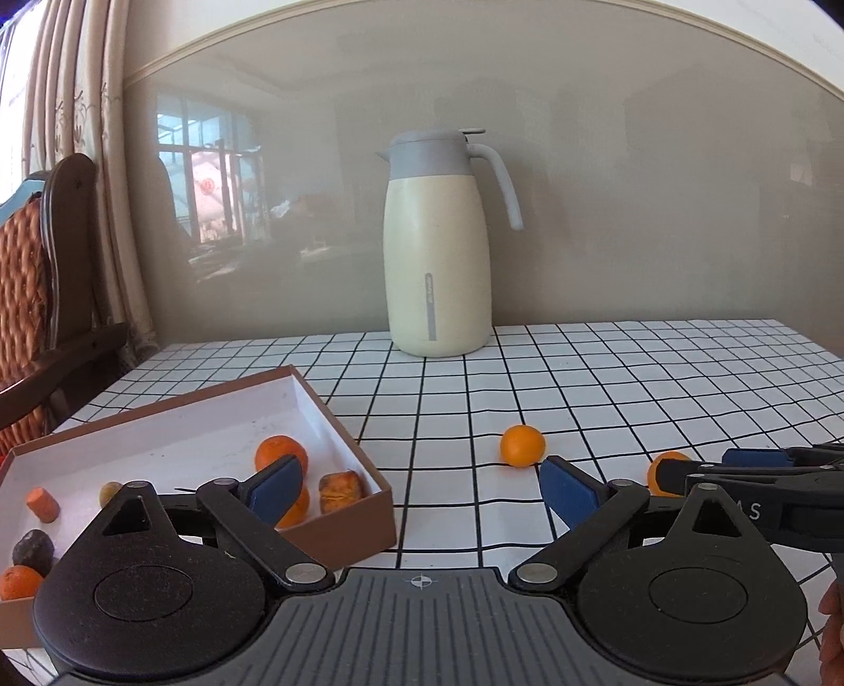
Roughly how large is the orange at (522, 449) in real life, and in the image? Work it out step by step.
Physical size ≈ 3.2 cm
Edge pixels: (522, 424), (522, 468)
Apparent size = 468 − 424 = 44 px
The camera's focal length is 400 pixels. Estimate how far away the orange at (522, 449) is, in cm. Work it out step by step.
Depth = focal length × physical size ÷ apparent size = 400 × 3.2 ÷ 44 = 29.1 cm
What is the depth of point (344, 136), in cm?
50.6
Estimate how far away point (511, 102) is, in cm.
46.8
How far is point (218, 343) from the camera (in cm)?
59.8
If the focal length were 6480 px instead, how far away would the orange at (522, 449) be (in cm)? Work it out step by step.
Depth = focal length × physical size ÷ apparent size = 6480 × 3.2 ÷ 44 = 471.3 cm
